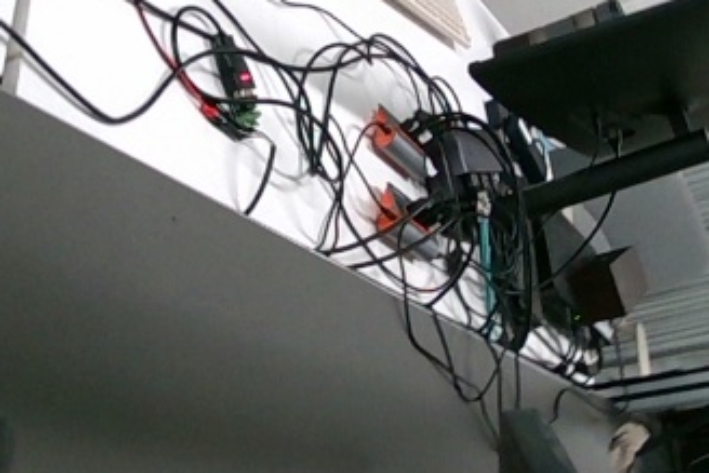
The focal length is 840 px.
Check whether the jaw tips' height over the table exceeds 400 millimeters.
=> No
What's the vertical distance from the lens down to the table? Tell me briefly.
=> It's 420 millimeters up.
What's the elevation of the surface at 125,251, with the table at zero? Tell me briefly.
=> Its height is 0 millimeters.
